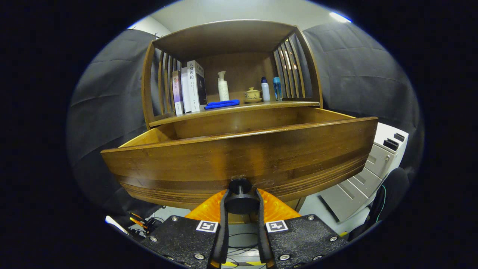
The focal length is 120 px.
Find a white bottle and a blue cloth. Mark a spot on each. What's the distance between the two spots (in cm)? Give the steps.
White bottle: pixel (221, 82), depth ~ 49.0 cm
Blue cloth: pixel (214, 105), depth ~ 48.6 cm
Gap across the image ~ 12.9 cm
Depth gap = 49.0 - 48.6 = 0.4 cm
Total distance = sqrt(gap across the image**2 + depth gap**2) = sqrt(12.9**2 + 0.4**2) = 12.9 cm
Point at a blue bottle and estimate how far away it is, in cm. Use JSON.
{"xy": [276, 79], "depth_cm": 50.2}
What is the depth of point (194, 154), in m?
0.135
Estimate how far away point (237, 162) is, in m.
0.141
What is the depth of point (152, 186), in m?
0.154
